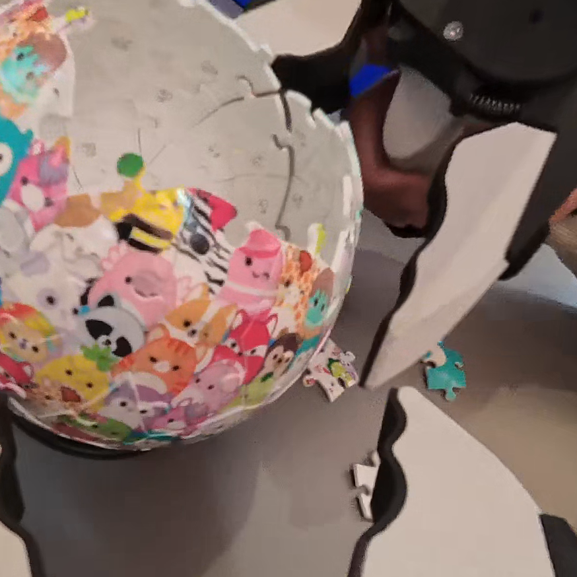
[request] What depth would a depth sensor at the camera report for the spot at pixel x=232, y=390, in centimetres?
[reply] 13.3 cm.
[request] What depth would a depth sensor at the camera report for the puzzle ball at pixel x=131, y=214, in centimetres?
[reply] 11.2 cm.
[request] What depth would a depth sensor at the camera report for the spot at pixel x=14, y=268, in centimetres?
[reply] 10.9 cm.
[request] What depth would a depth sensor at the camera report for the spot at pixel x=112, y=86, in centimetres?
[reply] 11.9 cm.
